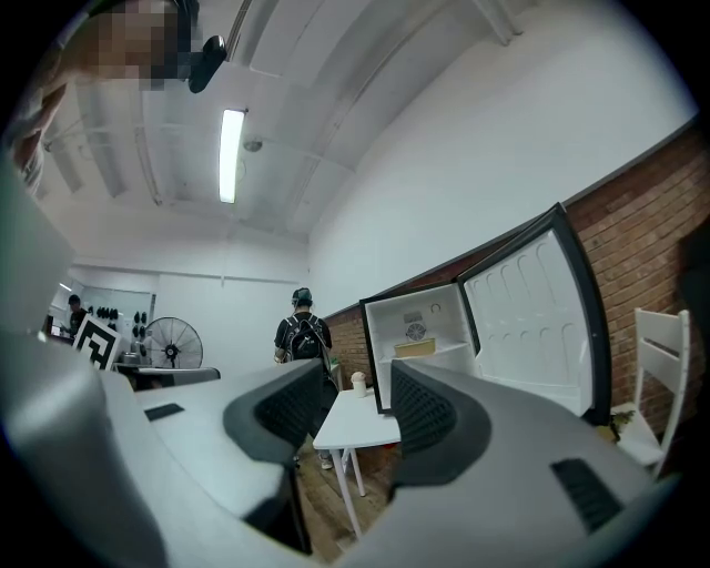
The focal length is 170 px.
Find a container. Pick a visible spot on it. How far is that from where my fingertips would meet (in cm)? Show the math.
Where the fingertips would meet: at (345, 359), depth ≈ 10.7 cm
Container: at (415, 346), depth ≈ 58.0 cm
Ahead = object depth - fingertip depth = 58.0 - 10.7 = 47.3 cm
Right of the fingertips ≈ 23.1 cm
Down from the fingertips ≈ 19.2 cm
Straight-line distance = √(ahead² + right² + down²) = √(47.3² + 23.1² + 19.2²) = 56.0 cm
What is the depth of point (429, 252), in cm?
108.6
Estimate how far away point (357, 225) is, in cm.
180.6
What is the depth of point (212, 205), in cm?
207.2
